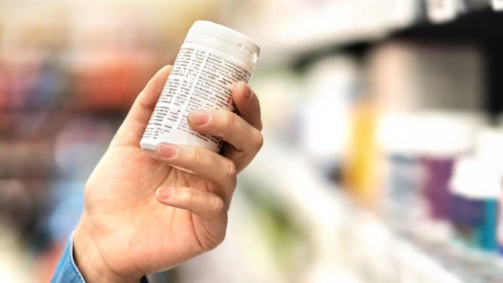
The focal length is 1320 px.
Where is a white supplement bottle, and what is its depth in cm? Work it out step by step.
Pixel: (200, 83)
Opposite edges: (152, 151), (234, 30)
Size in pixels = √((234 − 152)² + (151 − 30)²) = 146 px
True size ≈ 10.1 cm
Depth = focal length × true size ÷ size in pixels = 1320 × 10.1 ÷ 146 = 91.3 cm
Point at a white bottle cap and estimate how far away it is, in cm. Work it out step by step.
Pixel: (224, 40)
Opposite edges: (189, 28), (258, 53)
Size in pixels = √((258 − 189)² + (53 − 28)²) = 73 px
True size ≈ 5.1 cm
Depth = focal length × true size ÷ size in pixels = 1320 × 5.1 ÷ 73 = 92.2 cm
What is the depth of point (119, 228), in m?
1.027
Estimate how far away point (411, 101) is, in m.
1.358
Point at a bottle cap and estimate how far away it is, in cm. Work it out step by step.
Pixel: (225, 36)
Opposite edges: (194, 23), (260, 49)
Size in pixels = √((260 − 194)² + (49 − 23)²) = 71 px
True size ≈ 4.9 cm
Depth = focal length × true size ÷ size in pixels = 1320 × 4.9 ÷ 71 = 91.1 cm
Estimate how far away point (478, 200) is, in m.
1.147
